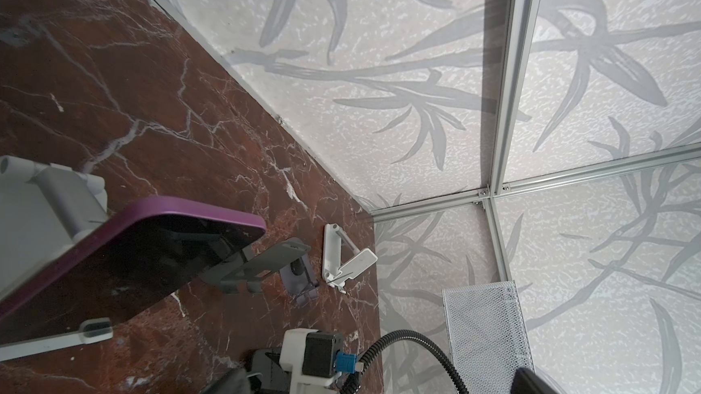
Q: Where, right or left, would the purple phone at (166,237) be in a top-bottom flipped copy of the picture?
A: left
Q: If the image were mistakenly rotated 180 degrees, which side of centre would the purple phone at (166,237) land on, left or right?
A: right
